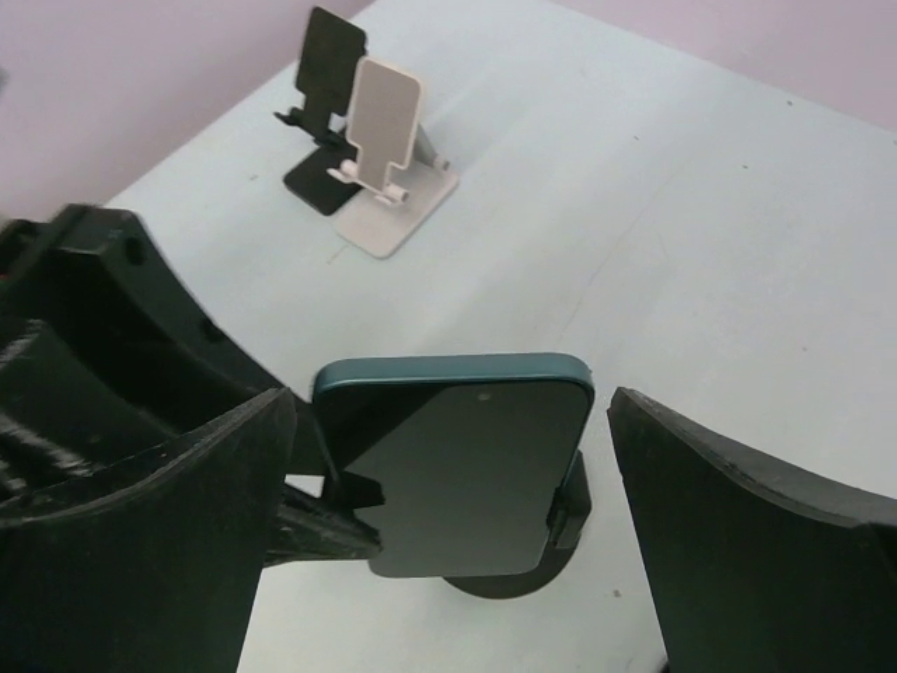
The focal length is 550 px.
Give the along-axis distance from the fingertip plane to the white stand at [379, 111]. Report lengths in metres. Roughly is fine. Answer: About 0.32 metres.
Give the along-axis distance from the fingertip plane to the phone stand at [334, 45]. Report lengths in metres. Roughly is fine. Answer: About 0.38 metres.
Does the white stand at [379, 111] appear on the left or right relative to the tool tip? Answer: Left.
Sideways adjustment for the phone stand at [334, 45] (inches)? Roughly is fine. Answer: Left 4 inches.
